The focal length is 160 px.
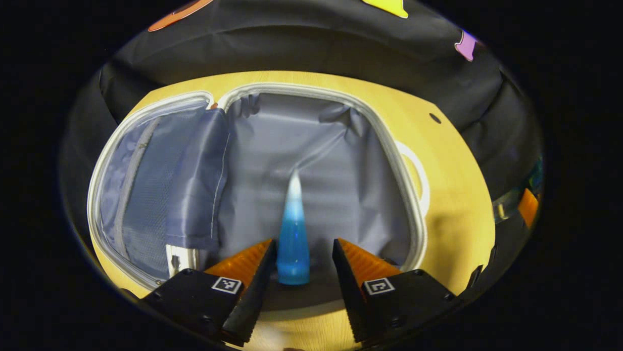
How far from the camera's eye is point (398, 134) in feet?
0.890

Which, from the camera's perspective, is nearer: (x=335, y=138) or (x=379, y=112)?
(x=335, y=138)

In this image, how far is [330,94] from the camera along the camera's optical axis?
0.200 metres

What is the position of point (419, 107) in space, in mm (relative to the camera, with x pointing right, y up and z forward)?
(334, 238, 372)

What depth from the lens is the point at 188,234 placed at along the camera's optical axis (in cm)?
8.2

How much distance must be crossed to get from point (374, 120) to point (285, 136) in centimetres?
12.3

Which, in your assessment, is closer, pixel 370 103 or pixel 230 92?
pixel 230 92

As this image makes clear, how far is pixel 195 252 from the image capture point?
0.085m

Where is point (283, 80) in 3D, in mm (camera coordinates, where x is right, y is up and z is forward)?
(-65, 251, 309)

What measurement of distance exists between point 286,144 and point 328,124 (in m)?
0.083

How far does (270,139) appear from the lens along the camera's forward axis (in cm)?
20.3

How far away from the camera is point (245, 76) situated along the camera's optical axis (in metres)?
0.307

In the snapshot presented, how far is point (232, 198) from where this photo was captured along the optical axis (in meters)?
0.158

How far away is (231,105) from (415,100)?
0.527 meters

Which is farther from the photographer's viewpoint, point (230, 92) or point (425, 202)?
point (425, 202)

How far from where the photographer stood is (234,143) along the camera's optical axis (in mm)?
173

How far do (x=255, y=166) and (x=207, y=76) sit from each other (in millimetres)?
397

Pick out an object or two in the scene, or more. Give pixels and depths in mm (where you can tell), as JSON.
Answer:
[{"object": "open suitcase", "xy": [391, 143], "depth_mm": 162}, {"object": "blue tube", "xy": [293, 234], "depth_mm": 134}, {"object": "wooden desk", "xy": [462, 183]}, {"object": "white handle", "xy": [425, 189], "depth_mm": 216}]
